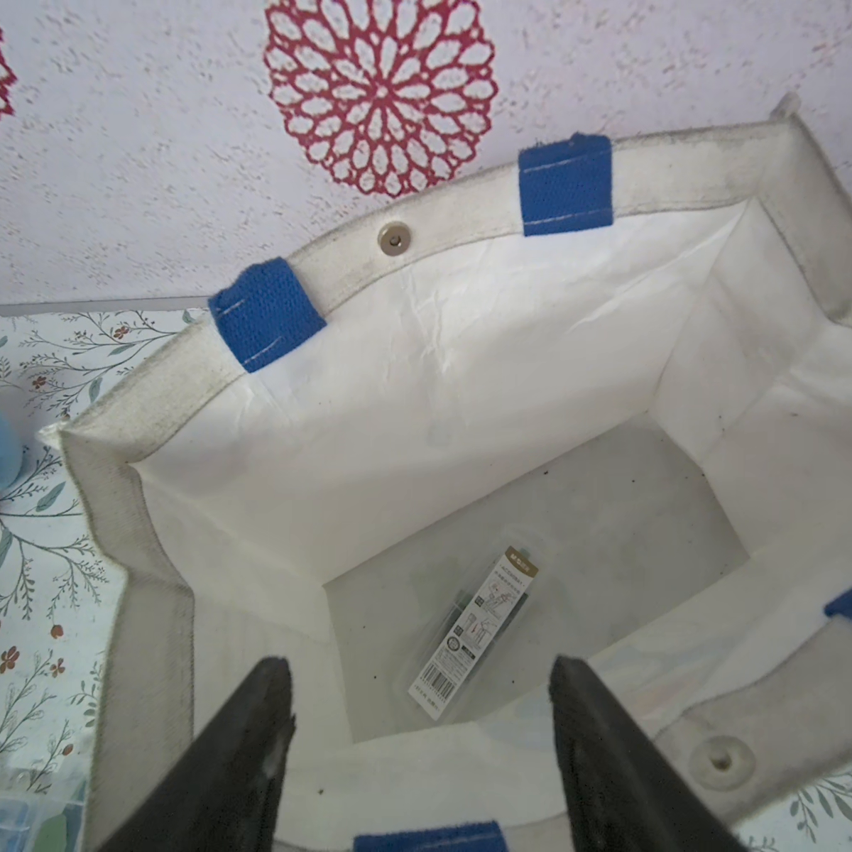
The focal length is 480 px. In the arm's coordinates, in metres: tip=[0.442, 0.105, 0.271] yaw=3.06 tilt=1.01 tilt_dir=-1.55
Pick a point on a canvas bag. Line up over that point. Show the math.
Canvas bag: pixel (159, 412)
Going straight down, the gripper lands at: (486, 712)
Offset right in the image ≈ -0.109 m
Offset up in the image ≈ 0.089 m
Image right, in the arm's axes = (cos(yaw), sin(yaw)) = (cos(3.06), sin(3.06)) = (-0.997, 0.082)
Image up, in the arm's axes = (-sin(yaw), cos(yaw)) = (-0.082, -0.997)
Move = offset right × image right + offset up × image up = -0.109 × (-0.997, 0.082) + 0.089 × (-0.082, -0.997) = (0.101, -0.098) m
New position = tip + move = (0.442, 0.105) + (0.101, -0.098) = (0.543, 0.007) m
Distance to move = √(0.101² + (-0.098)²) = 0.141 m
Lined up before moving (within 0.02 m)? 0.141 ≥ 0.02, so no
